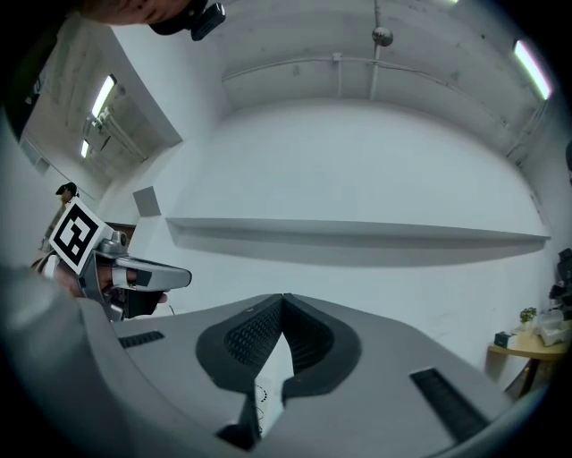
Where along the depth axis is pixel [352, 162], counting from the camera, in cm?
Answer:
approximately 64.6 centimetres
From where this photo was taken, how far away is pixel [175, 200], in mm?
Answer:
approximately 874 millimetres
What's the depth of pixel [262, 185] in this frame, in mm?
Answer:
approximately 700 millimetres
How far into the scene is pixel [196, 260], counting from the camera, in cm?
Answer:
approximately 74.8 centimetres
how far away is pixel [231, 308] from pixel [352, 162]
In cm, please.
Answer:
approximately 80.6 centimetres
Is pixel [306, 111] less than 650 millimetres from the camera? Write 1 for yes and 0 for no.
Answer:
0
